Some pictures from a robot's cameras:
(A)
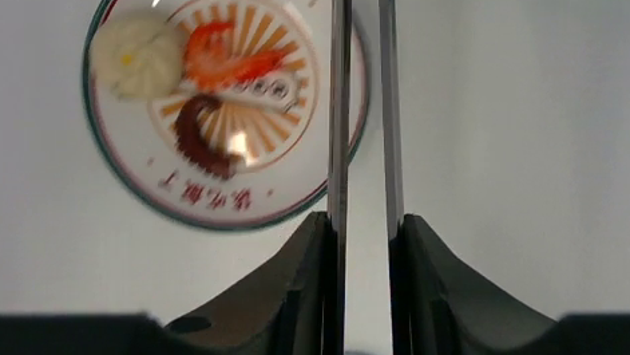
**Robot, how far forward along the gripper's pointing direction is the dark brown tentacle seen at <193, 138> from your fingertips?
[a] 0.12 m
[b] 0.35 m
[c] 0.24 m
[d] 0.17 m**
d

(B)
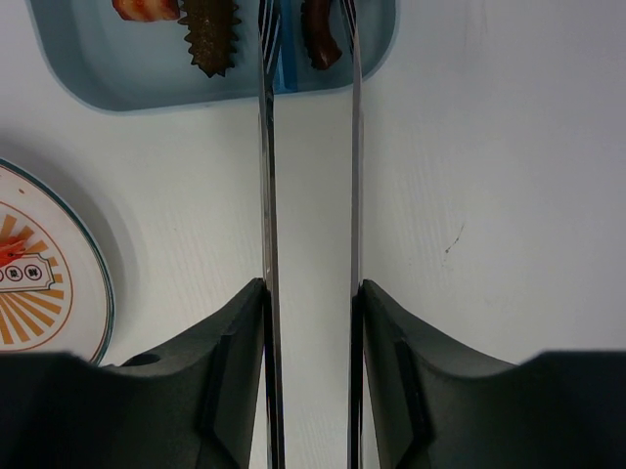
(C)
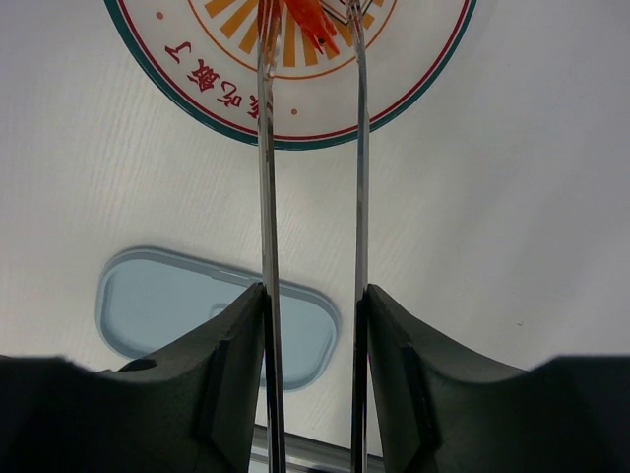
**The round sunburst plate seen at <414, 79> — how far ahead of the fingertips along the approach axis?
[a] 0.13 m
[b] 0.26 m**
a

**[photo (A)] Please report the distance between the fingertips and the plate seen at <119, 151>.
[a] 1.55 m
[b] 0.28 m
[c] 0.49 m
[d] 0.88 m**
b

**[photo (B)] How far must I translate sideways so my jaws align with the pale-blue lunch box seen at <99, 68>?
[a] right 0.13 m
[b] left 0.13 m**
b

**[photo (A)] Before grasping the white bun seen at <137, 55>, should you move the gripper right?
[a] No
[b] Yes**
a

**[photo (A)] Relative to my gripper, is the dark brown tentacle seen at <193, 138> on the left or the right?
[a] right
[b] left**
b

